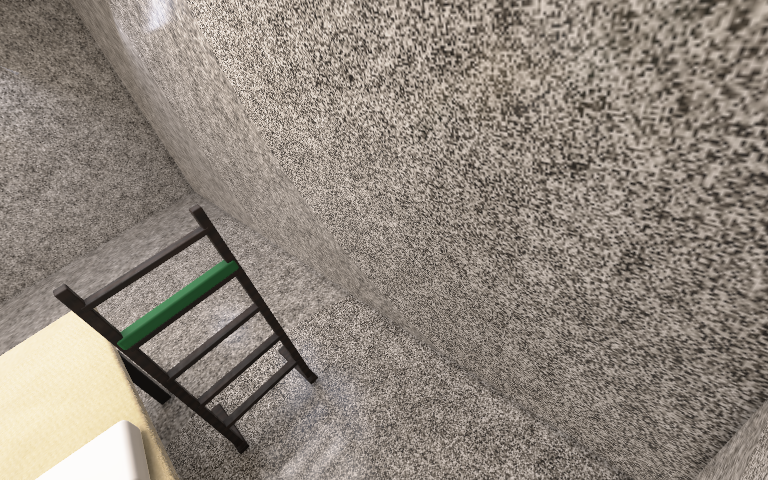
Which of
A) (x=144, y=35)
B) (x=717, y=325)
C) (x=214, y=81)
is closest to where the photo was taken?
(x=717, y=325)

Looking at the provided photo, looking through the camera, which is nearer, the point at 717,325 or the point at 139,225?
the point at 717,325

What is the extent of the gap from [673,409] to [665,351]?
0.24 meters

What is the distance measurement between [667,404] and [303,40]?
4.969 feet

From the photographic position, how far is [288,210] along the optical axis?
2286mm

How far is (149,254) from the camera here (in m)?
3.32

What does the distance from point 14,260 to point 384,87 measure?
3.91 metres

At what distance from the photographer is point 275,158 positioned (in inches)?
76.14

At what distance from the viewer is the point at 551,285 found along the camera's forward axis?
1.07m

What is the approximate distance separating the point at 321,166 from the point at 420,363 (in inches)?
43.62

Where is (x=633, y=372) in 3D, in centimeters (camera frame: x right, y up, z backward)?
(70.2, -37.3, -105.2)

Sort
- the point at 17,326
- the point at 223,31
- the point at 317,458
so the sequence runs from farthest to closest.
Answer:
the point at 17,326
the point at 317,458
the point at 223,31

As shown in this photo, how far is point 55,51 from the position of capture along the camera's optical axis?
2.98 meters

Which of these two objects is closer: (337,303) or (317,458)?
(317,458)

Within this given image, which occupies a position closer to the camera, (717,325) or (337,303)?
(717,325)

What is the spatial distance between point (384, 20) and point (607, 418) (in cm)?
142.0

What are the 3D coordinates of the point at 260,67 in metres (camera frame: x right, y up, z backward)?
(-0.489, 0.683, -1.480)

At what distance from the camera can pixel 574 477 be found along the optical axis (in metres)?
1.43

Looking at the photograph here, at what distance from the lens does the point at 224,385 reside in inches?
63.52

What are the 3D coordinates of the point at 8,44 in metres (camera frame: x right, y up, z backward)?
(-2.805, 1.461, -2.793)

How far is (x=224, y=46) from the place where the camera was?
158.5 cm

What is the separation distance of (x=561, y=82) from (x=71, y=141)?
398.3cm

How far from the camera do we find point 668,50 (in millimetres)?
577
